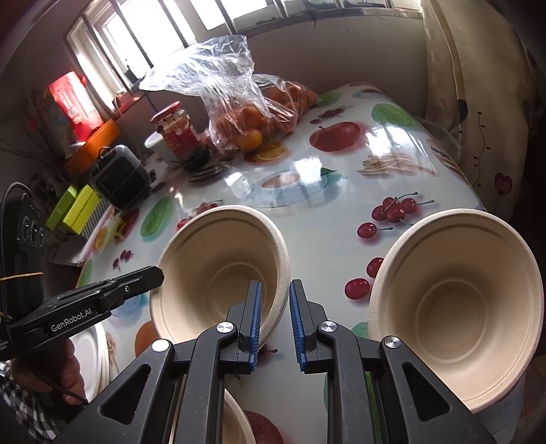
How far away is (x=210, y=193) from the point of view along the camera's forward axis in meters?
0.311

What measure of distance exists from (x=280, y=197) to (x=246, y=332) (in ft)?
0.634

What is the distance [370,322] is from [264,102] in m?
0.341

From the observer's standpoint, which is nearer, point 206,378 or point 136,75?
point 206,378

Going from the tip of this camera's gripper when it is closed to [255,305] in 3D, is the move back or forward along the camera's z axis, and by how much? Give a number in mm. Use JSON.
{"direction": "back", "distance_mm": 34}

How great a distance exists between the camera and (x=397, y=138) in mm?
230

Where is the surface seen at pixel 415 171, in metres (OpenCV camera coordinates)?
(0.161, -0.068, 0.191)

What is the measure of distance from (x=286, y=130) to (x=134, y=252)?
330 millimetres

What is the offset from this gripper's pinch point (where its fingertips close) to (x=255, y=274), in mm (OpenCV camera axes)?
(-16, 0, 48)

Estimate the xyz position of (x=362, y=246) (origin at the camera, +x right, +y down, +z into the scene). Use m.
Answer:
(0.080, 0.013, 0.176)

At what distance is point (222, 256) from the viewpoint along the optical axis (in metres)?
0.187

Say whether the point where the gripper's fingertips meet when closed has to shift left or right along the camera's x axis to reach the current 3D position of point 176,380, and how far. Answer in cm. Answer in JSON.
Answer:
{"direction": "left", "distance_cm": 3.8}

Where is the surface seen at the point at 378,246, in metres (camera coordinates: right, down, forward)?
(0.094, 0.013, 0.170)

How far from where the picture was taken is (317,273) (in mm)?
179

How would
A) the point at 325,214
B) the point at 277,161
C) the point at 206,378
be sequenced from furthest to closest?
the point at 277,161, the point at 325,214, the point at 206,378

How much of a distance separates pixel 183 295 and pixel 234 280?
0.165 feet

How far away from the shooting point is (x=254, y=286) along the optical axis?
0.362 feet

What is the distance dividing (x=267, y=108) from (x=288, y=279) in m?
0.296

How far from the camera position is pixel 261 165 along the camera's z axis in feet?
1.008

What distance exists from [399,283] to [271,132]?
0.295m

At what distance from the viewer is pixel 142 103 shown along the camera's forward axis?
51.6cm

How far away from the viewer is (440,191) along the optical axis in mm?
164

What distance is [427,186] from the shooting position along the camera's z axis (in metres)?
0.174

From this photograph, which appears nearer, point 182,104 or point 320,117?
point 320,117

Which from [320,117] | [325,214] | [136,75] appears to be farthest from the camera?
[136,75]

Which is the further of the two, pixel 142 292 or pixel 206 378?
pixel 142 292

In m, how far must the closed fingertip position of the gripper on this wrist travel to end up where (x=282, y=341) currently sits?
0.058
